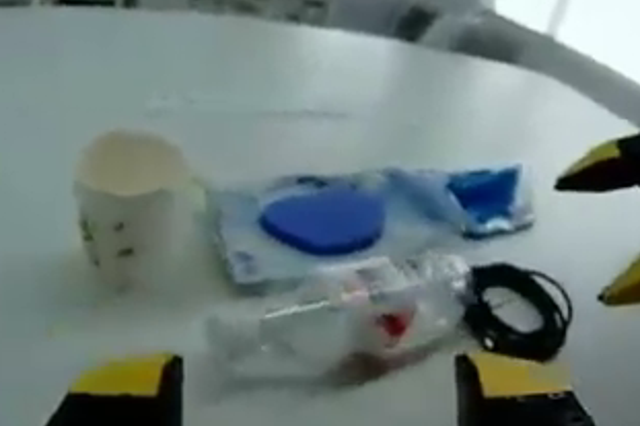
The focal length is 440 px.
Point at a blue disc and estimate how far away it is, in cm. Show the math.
Location: (332, 221)
Opposite edges: (260, 221), (383, 221)
Apparent size = 383 − 260 = 123 px
Physical size ≈ 10.6 cm
Distance from the camera = focal length × physical size ÷ apparent size = 440 × 10.6 ÷ 123 = 37.9 cm
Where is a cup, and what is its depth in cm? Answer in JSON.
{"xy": [130, 175], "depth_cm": 23.9}
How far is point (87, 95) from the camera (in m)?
0.481
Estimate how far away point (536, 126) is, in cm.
90.7
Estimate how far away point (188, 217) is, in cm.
33.8
